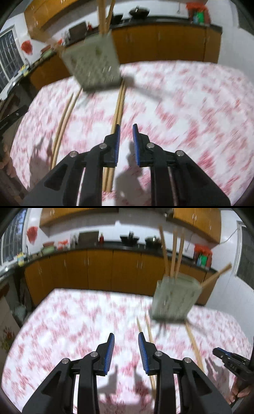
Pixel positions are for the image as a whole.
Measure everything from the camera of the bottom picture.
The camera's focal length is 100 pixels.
[INFO] the point at column 108, row 228 ↔ the white tablecloth at column 63, row 328 distance: 192.9cm
[INFO] 3D distance between the point at column 117, row 356 and the grey-green perforated holder at column 174, row 300: 20.5cm
[INFO] the point at column 117, row 356 depth value: 20.0cm
[INFO] nearer of the grey-green perforated holder at column 174, row 300 and the point at column 173, row 270: the point at column 173, row 270
[INFO] the white tablecloth at column 63, row 328 camera depth: 23.2cm
